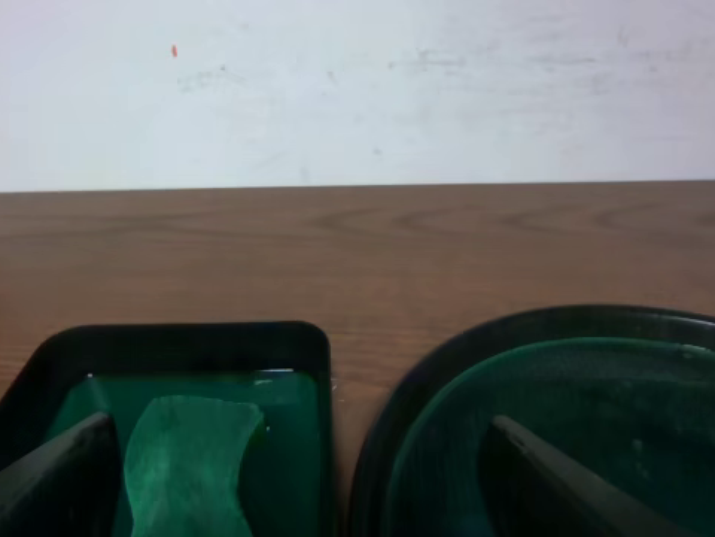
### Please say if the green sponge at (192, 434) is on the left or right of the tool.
Left.

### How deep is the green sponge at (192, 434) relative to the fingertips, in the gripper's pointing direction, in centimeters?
12.1 cm.

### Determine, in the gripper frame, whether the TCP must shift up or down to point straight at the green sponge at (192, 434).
Down.

